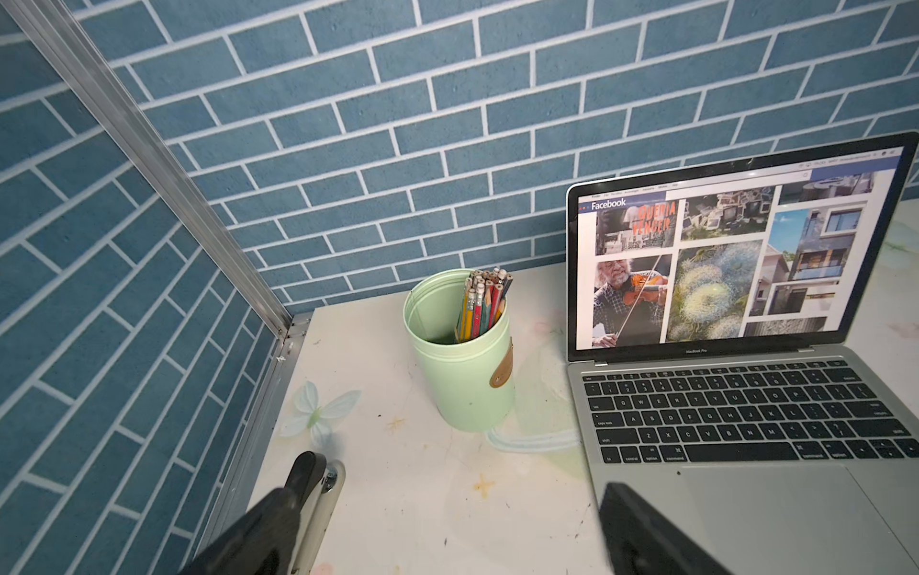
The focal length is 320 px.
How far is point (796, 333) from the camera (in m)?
0.363
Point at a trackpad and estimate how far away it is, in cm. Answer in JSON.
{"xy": [786, 518], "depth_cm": 28.1}
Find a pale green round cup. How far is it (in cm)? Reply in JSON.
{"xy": [457, 366], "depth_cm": 30.8}
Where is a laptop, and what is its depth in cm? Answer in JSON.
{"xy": [735, 414], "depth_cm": 34.1}
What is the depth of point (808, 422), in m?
0.324
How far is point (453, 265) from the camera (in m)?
0.582
